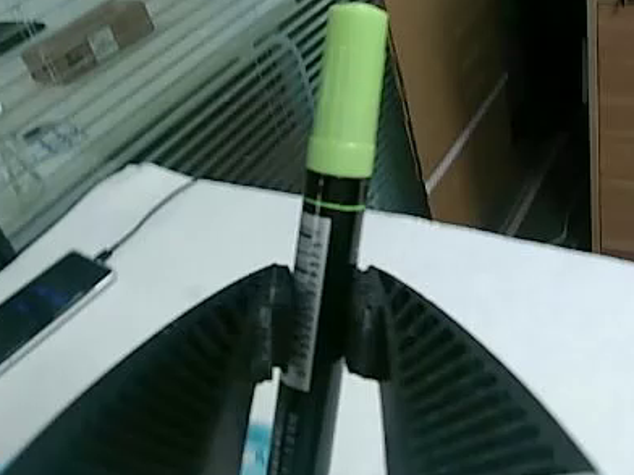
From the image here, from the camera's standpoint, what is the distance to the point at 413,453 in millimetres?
91

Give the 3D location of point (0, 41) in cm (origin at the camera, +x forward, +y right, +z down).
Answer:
(81.1, -34.8, -21.7)

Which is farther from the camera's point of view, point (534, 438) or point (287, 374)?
point (287, 374)

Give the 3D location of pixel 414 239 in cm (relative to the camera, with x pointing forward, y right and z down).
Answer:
(66.0, 8.9, 0.2)

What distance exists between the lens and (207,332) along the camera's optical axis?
0.379 ft

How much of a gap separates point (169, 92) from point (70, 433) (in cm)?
95.8

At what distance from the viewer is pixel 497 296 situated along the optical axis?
1.914ft

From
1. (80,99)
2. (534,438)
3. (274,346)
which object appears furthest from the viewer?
(80,99)

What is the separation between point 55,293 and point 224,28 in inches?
19.89

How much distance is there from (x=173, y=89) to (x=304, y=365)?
930mm

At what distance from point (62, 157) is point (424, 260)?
1.627ft

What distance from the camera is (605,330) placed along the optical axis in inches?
20.99

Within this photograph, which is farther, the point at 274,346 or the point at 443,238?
the point at 443,238

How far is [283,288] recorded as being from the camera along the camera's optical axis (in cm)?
13.0

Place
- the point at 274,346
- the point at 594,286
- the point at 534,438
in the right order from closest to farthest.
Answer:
the point at 534,438 → the point at 274,346 → the point at 594,286

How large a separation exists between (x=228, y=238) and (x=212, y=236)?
0.02 m

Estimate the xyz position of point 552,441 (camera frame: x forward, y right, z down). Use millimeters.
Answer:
(90, 29, 25)

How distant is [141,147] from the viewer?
99.1cm

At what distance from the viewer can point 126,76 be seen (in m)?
0.95

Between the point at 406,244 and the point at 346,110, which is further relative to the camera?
the point at 406,244

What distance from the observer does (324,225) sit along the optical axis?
0.13 metres

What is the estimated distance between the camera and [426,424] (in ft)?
0.31

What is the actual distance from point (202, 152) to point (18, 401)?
20.63 inches
